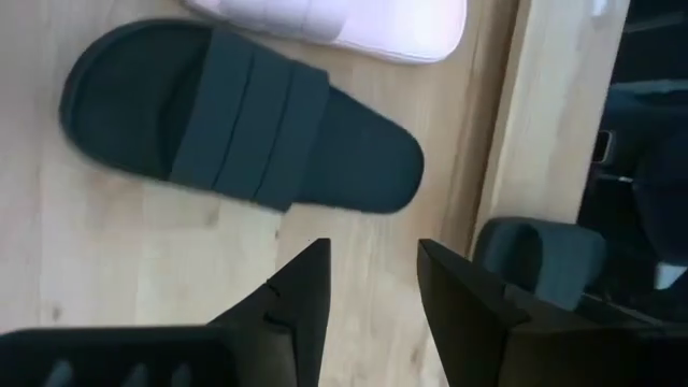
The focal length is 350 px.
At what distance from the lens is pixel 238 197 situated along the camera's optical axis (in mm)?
195

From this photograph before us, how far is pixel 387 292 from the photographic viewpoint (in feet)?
1.128

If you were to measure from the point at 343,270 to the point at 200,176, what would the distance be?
6.40 inches

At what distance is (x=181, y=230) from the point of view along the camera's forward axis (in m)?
0.226

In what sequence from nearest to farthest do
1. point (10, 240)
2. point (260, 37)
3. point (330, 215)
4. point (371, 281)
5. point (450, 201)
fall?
point (10, 240)
point (260, 37)
point (330, 215)
point (371, 281)
point (450, 201)

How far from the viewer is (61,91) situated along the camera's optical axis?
0.592 ft

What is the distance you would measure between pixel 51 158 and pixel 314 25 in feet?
0.536

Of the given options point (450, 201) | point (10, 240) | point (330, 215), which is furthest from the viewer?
point (450, 201)

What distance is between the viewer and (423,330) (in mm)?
386

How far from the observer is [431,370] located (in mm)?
409

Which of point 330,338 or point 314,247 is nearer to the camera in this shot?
point 314,247

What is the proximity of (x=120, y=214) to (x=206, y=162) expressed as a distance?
7.0cm

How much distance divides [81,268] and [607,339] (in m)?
0.245

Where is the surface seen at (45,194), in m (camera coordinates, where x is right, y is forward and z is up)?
(-0.161, 0.184, 0.001)

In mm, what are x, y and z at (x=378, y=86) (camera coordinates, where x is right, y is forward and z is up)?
(27, 292, 93)

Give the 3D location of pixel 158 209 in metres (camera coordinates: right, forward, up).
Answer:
(-0.118, 0.217, -0.008)

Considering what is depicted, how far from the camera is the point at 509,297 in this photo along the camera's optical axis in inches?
2.70

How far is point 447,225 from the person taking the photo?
1.230 feet

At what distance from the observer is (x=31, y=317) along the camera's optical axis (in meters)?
0.191

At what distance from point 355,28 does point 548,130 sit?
0.253m

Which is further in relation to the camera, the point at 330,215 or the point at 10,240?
the point at 330,215

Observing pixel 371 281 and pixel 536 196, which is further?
pixel 536 196

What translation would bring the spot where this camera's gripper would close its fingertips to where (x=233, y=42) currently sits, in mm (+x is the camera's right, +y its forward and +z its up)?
(-70, 74, 101)

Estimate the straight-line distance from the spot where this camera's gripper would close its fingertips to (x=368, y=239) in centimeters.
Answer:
20.9

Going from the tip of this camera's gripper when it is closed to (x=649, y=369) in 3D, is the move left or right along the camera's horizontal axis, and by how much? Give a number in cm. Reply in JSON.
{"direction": "right", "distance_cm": 2.2}

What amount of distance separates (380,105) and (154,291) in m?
0.219

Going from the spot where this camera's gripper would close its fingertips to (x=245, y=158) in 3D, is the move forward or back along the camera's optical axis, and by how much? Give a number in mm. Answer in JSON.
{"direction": "forward", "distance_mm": 81}
